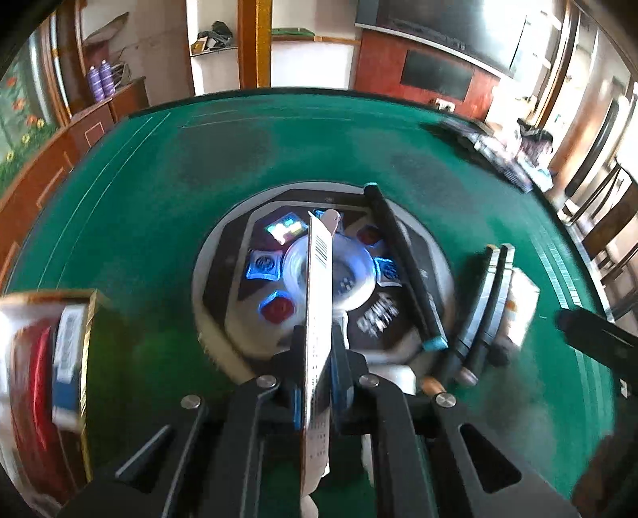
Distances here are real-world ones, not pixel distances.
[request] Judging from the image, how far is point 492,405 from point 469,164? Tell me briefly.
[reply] Close to 0.320 metres.
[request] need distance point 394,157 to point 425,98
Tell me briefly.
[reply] Around 1.501 metres.
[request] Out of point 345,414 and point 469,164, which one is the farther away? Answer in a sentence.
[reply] It would be point 469,164.
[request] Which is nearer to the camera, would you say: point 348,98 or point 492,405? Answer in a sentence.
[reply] Point 492,405 is closer.
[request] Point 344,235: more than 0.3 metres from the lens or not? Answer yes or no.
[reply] no
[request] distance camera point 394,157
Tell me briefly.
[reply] About 0.271 metres.
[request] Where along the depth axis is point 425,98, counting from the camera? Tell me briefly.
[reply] About 1.263 metres from the camera.
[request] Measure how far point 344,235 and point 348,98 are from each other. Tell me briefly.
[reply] Looks like 0.358 metres.
